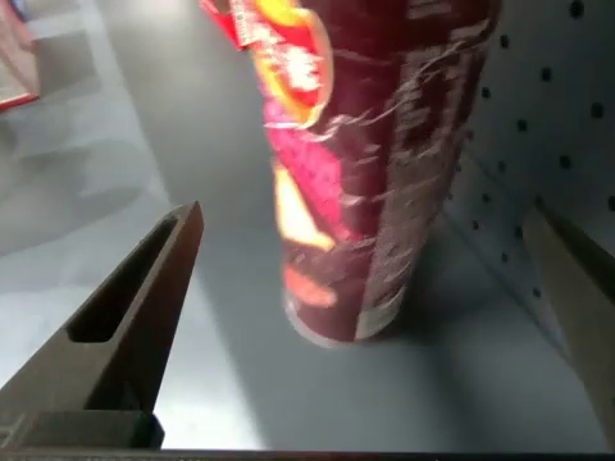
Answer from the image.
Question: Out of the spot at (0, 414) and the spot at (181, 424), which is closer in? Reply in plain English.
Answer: The nearer one is the spot at (0, 414).

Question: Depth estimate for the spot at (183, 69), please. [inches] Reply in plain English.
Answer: Maybe 15.3 inches.

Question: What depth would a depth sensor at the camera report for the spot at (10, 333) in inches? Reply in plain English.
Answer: The spot at (10, 333) sits about 10.0 inches away.

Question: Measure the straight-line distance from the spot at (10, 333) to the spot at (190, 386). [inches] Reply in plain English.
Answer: The distance is about 4.4 inches.

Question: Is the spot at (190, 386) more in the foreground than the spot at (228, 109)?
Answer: Yes.

